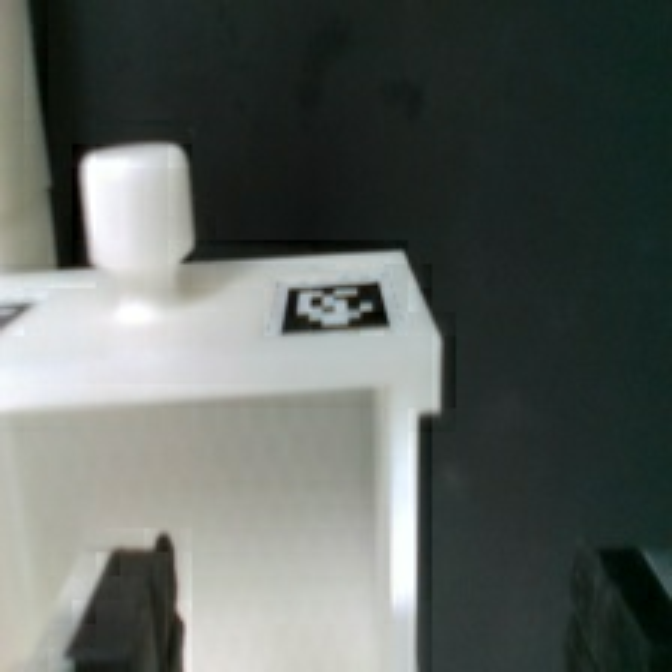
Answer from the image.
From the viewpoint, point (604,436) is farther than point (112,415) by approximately 6 cm.
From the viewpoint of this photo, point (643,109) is 17 cm away.
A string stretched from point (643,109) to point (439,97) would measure 7 cm.
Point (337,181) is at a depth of 17 cm.
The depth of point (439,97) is 16 cm.
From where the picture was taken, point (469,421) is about 19 cm away.
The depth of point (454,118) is 17 cm.
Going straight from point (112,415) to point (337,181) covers 8 cm.
